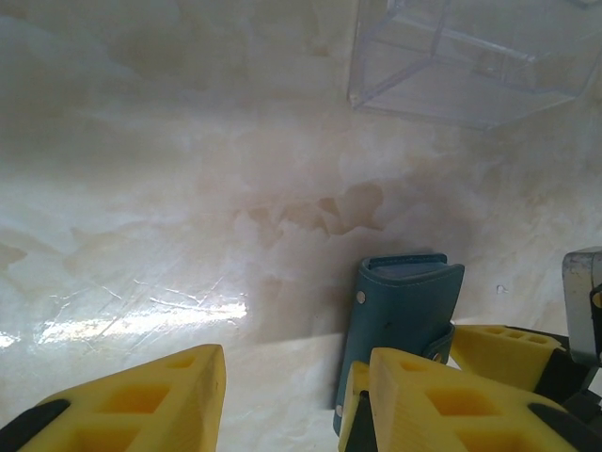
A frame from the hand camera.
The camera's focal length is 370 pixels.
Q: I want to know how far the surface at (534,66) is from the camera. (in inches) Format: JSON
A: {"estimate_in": 8.8}
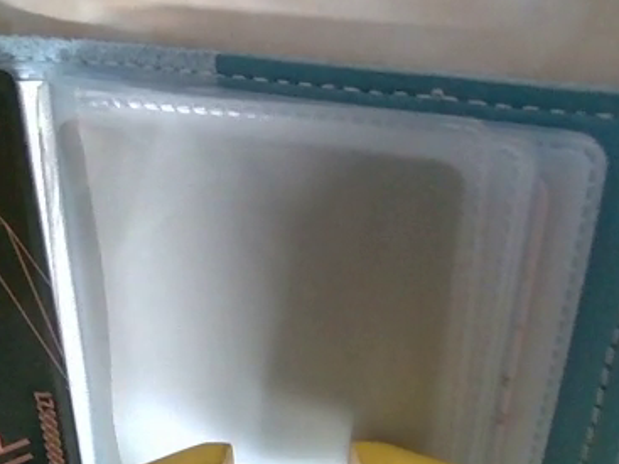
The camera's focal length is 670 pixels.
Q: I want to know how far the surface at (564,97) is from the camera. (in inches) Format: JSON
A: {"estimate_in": 3.0}
